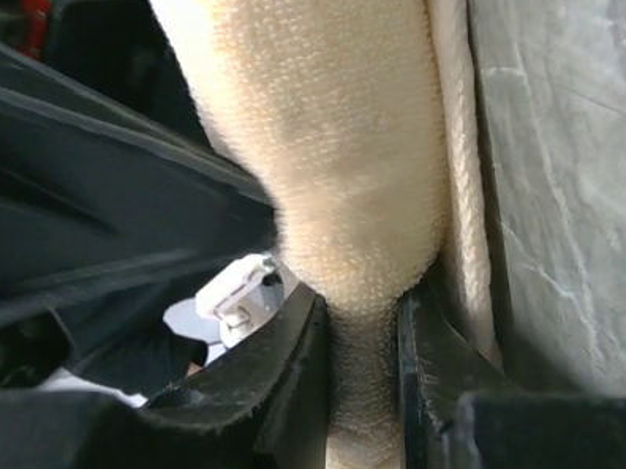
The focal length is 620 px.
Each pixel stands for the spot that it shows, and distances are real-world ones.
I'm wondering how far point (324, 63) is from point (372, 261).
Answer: About 4 centimetres.
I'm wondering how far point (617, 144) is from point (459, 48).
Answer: About 5 centimetres.
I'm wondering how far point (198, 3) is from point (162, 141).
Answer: About 3 centimetres.
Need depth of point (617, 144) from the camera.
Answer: About 6 centimetres.
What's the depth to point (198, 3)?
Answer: About 10 centimetres.
